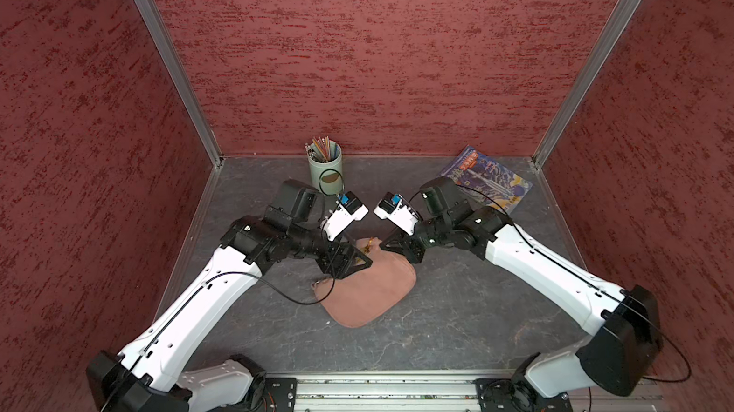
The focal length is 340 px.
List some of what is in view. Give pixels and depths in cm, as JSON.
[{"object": "coloured pencils bundle", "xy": [319, 146], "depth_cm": 106.5}]
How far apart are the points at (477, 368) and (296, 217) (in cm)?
58.9
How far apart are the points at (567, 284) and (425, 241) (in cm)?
25.9
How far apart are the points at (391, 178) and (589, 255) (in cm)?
64.8
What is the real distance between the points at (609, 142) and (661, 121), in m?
0.157
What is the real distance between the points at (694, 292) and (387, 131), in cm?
87.4
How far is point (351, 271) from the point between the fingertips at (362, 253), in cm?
6.8
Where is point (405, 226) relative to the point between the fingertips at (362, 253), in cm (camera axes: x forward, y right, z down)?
-1.5, 8.7, -5.7
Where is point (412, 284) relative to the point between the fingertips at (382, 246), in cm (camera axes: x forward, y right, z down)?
2.1, 7.3, 9.2
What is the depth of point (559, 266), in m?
0.487
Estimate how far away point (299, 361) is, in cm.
81.0
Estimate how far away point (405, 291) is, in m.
0.796
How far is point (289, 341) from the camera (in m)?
0.832
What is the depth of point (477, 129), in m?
1.173
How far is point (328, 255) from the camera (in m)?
0.613
